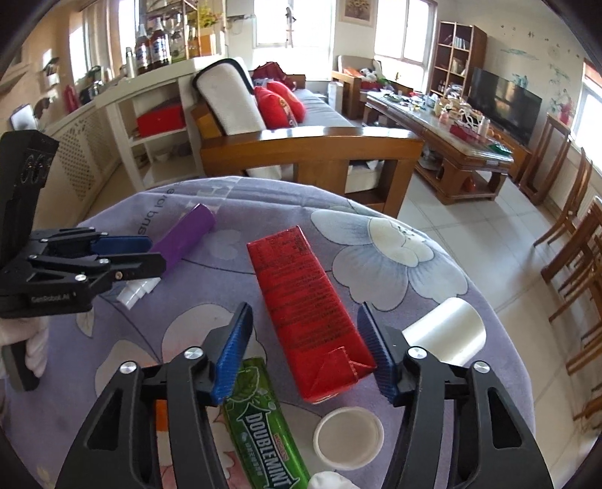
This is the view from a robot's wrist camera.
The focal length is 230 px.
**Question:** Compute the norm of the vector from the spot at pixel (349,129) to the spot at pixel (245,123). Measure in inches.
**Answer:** approx. 14.7 in

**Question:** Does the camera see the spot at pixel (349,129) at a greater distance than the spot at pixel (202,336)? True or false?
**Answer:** true

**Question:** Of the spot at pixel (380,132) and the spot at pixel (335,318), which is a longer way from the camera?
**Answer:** the spot at pixel (380,132)

